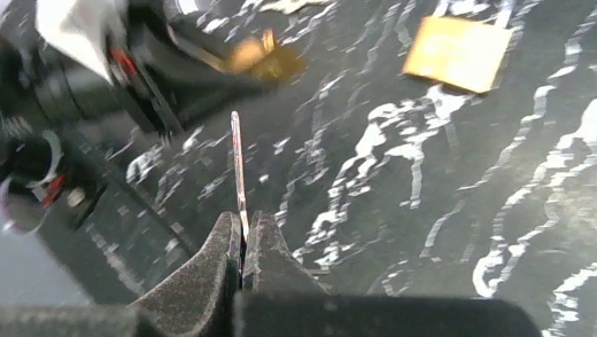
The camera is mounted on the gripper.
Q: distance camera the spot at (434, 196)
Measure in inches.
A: 15.7 inches
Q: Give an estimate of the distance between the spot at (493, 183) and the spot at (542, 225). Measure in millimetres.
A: 44 millimetres
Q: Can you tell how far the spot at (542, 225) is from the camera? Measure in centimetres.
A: 36.3 centimetres
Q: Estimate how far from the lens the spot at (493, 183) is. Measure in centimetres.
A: 38.2 centimetres
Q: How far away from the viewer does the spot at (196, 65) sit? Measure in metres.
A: 0.336 metres
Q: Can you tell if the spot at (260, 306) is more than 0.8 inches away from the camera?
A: yep
